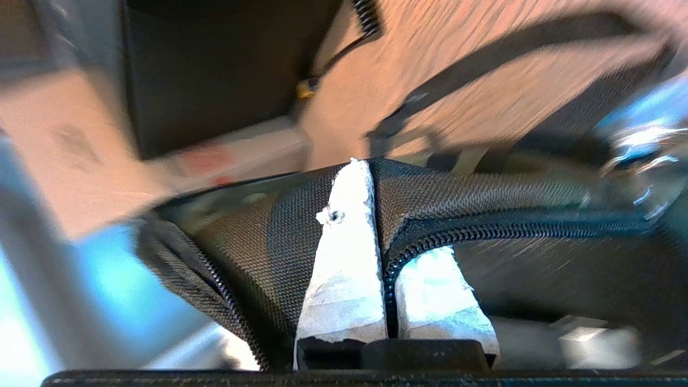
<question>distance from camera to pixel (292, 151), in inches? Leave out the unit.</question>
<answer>23</answer>
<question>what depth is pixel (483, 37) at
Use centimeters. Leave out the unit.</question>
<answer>32</answer>
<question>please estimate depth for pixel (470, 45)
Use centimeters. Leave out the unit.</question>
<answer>33</answer>
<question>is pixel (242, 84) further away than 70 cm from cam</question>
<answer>no</answer>
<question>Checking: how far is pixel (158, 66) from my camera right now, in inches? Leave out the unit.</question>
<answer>12</answer>
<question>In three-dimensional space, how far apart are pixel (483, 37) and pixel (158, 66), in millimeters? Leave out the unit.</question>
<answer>301</answer>
